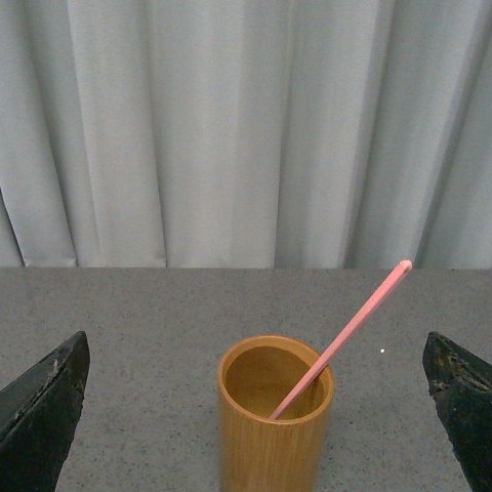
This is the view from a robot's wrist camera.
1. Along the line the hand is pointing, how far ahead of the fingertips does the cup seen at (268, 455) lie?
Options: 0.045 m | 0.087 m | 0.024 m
0.087 m
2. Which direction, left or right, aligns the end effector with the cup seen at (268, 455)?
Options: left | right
right
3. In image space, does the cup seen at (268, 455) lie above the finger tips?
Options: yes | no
no
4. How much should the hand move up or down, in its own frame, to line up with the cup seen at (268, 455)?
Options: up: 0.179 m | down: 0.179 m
down: 0.179 m
